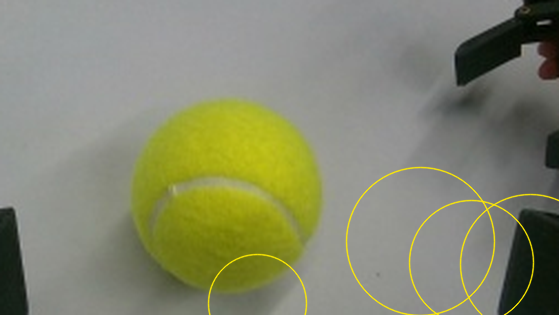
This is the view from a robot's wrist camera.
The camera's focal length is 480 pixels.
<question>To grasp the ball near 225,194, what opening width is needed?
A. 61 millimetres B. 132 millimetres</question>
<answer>A.</answer>
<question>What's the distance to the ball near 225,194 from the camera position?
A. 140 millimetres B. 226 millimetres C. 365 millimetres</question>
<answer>A.</answer>
